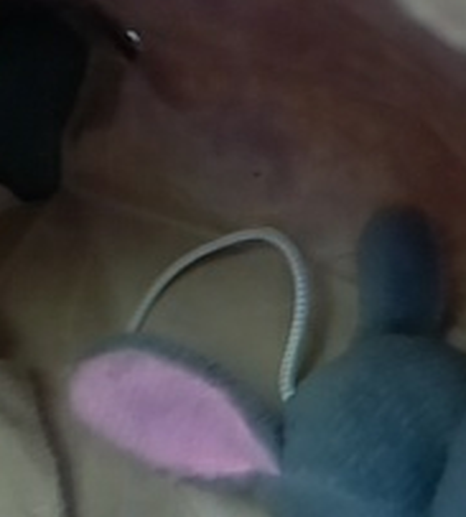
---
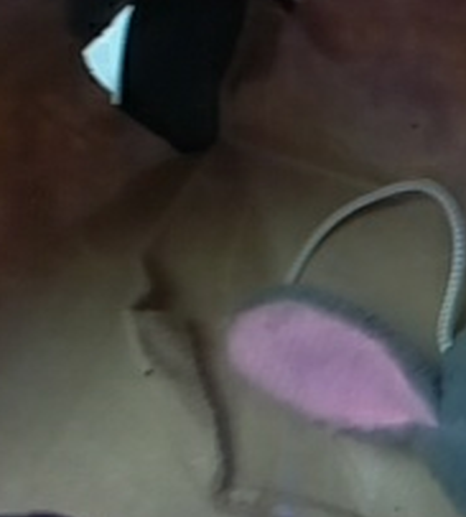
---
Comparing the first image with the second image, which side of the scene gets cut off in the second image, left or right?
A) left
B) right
B
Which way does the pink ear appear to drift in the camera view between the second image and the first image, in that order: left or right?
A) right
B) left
B
